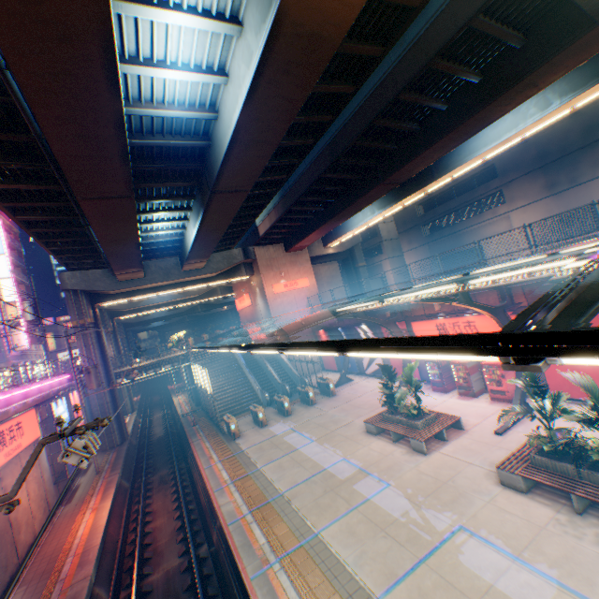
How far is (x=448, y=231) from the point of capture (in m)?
39.2

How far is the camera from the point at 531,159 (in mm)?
29969

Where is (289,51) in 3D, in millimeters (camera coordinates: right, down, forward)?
(-259, -6553, 7898)

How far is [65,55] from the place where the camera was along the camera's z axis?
6.54 meters

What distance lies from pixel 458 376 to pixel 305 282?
65.5ft

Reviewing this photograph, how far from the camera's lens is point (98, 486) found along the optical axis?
18.2 meters

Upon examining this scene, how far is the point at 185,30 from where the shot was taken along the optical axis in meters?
8.29

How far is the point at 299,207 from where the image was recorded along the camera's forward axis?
24844mm

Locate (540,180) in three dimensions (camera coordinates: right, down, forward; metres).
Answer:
(23.88, -11.82, 29.67)

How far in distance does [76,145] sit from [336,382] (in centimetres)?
2282

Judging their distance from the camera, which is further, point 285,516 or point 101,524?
point 101,524

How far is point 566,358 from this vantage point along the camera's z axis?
1964 millimetres

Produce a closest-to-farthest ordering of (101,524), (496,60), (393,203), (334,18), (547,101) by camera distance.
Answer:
1. (334,18)
2. (496,60)
3. (101,524)
4. (547,101)
5. (393,203)

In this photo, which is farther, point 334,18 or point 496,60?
point 496,60

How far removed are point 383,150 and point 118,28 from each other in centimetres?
1470

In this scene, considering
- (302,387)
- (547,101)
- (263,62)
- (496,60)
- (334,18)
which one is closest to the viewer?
(334,18)

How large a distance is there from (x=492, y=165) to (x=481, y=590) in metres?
38.7

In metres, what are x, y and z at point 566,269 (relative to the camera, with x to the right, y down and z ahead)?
(3.90, -0.44, 4.37)

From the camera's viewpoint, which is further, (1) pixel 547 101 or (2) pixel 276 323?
(1) pixel 547 101

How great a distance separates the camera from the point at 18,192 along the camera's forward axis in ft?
44.9

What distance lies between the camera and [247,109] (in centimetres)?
966

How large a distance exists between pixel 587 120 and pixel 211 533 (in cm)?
4079

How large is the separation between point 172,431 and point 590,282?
33.4 meters
